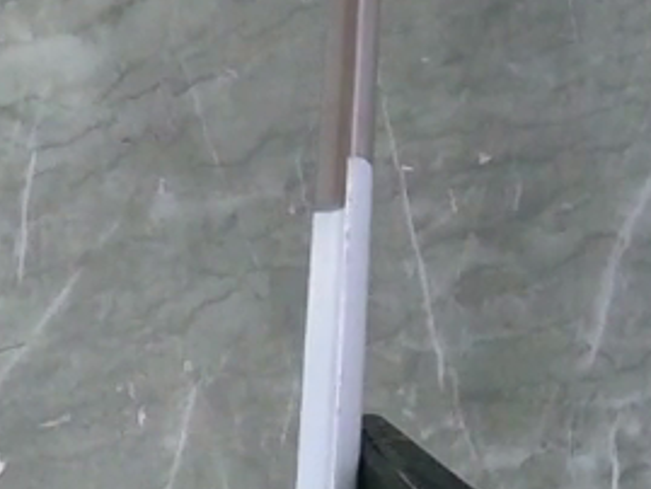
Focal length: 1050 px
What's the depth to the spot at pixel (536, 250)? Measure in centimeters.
25.7

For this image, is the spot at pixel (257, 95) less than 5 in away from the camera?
no

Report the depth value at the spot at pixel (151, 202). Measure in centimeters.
25.5

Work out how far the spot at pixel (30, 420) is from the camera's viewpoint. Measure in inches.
10.1

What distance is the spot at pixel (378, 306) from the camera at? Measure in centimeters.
25.7

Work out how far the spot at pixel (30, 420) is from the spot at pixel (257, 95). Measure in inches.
3.9

